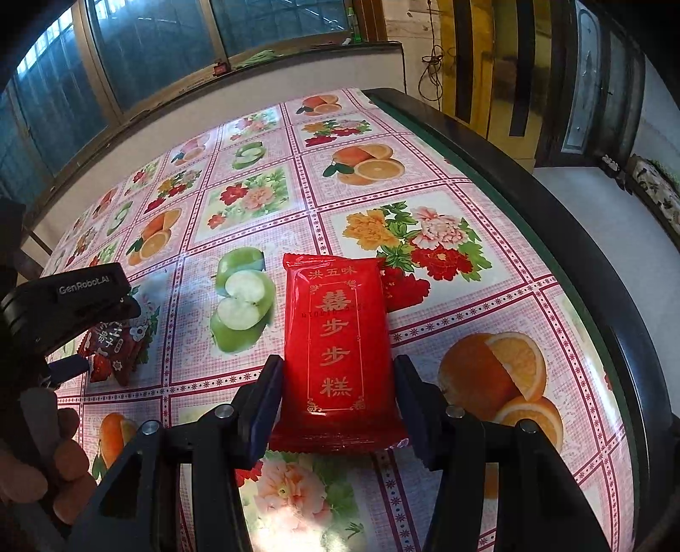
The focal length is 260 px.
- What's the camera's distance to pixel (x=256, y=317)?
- 15.6 cm.
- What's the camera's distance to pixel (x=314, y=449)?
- 9.6 cm.
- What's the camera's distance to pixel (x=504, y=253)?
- 15.0 cm.
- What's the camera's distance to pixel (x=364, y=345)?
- 11.5 cm.
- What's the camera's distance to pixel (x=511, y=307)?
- 12.9 cm.
